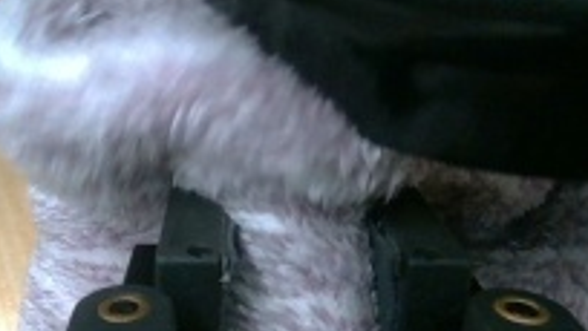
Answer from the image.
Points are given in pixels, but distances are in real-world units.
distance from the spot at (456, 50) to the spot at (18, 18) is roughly 62 millimeters
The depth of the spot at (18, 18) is 89 millimeters.
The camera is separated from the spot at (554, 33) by 81 millimeters.
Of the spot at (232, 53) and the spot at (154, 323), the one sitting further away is the spot at (232, 53).
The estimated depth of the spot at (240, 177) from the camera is 88 millimeters.
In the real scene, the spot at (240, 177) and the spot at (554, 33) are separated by 44 millimeters, point to point.
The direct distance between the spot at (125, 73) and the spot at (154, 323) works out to 37 millimeters.
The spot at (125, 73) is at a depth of 86 millimeters.
